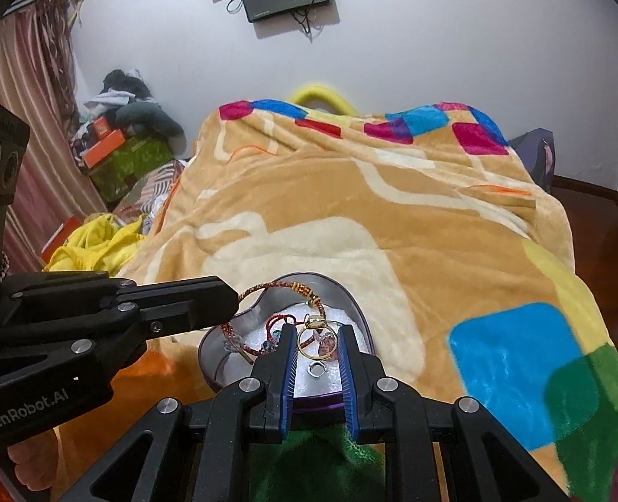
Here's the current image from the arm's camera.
[request] In this picture, how far from the camera is the purple heart-shaped box at [343, 291]?
[reply] Relative to the camera, the purple heart-shaped box at [343, 291] sits at a depth of 16.7 cm.
[request] What's the distance from my viewpoint to the spot at [312, 447]?
[reply] The depth of the spot at [312, 447] is 11.4 cm.
[request] How far is the spot at [232, 209] from where the picture was taken?
[reply] The distance between the lens and the spot at [232, 209] is 30.1 cm.
[request] what depth is the patterned orange blanket at [364, 206] at
[reply] Looking through the camera, the patterned orange blanket at [364, 206] is about 25.1 cm away.
[request] whether the spot at [409, 101] is farther from the viewer than the spot at [396, 320]
(Y/N)
[reply] Y.
